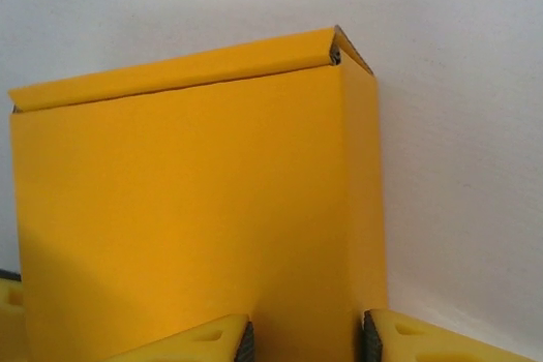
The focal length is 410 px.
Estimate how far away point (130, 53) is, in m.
0.15
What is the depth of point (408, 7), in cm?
11.6
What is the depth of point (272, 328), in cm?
8.5
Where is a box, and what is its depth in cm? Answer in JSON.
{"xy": [199, 188], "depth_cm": 9.3}
